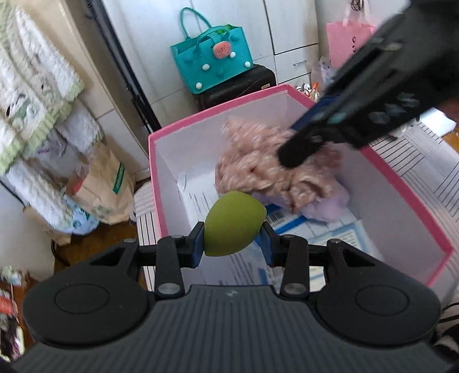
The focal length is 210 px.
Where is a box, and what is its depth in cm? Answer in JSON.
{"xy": [185, 150], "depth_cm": 29.3}
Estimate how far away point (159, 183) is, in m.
0.222
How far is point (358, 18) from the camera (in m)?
0.644
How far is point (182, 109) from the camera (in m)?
1.017
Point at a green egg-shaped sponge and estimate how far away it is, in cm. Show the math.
Location: (235, 219)
Edges: (218, 255), (246, 193)
Span in pixels = sqrt((246 - 218)^2 + (255 - 193)^2) = 68 px
Actual span: about 4.8 cm
Distance = focal length * actual span / span in pixels = 210 * 4.8 / 68 = 14.8 cm
